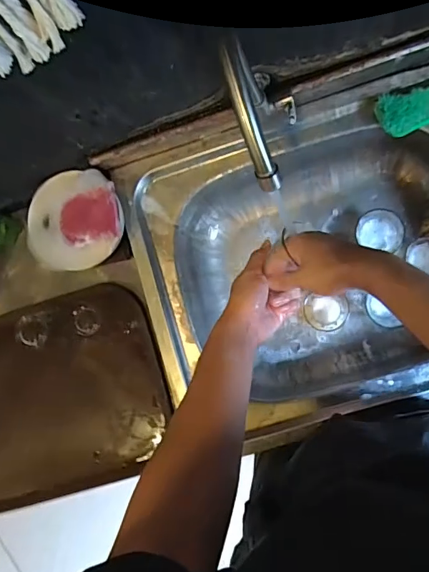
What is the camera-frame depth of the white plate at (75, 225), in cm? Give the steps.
Opposite edges: (75, 169), (75, 271)
Actual span across the view ~ 15.4 cm
Apparent span = 271 - 169 = 102 px
Focal length ~ 450 px
Distance = focal length * actual span / apparent span = 450 * 15.4 / 102 = 67.9 cm
